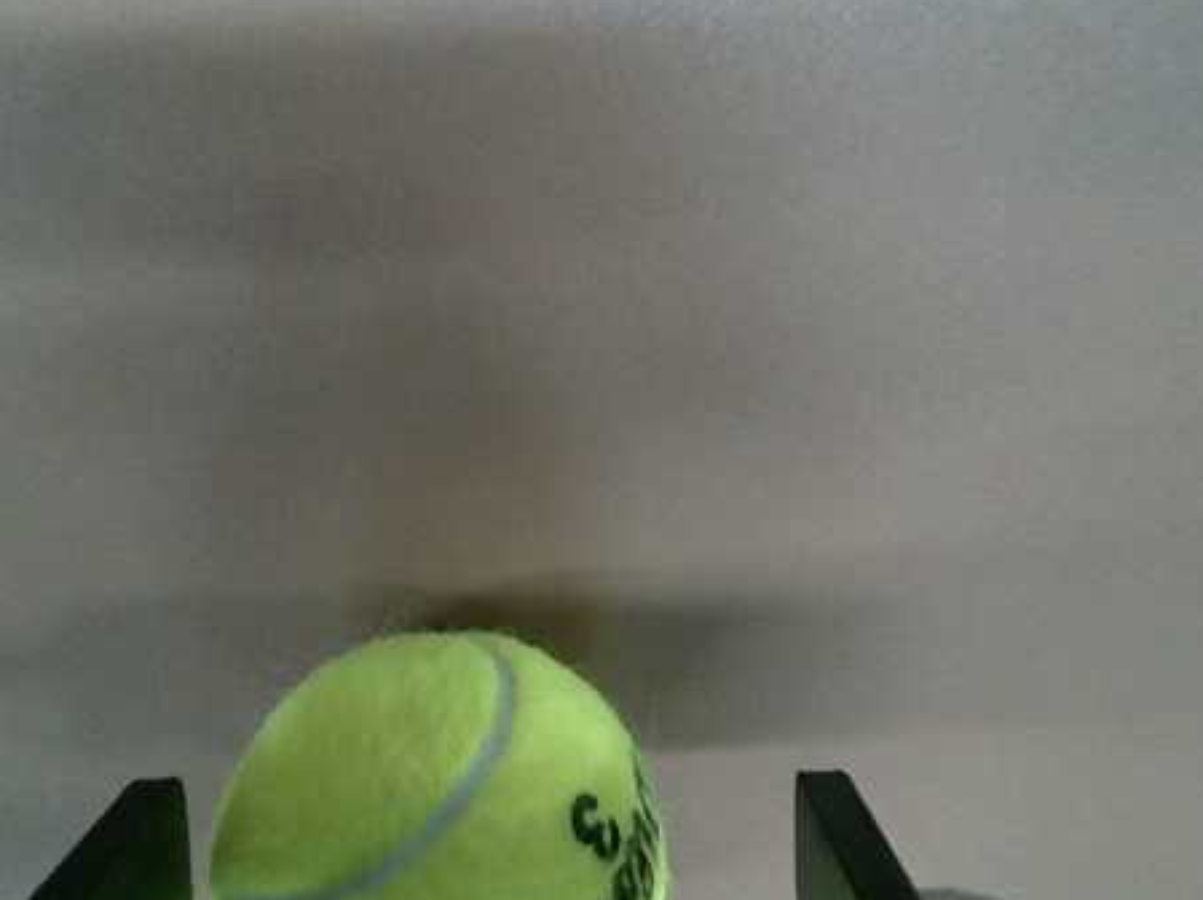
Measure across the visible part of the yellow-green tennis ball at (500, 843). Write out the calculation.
True size: about 6.3 cm
Edges: (215, 843), (663, 843)
Size in pixels = 663 - 215 = 448 px
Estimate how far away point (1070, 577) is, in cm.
17.5
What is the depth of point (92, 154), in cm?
15.0
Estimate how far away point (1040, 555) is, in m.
0.174
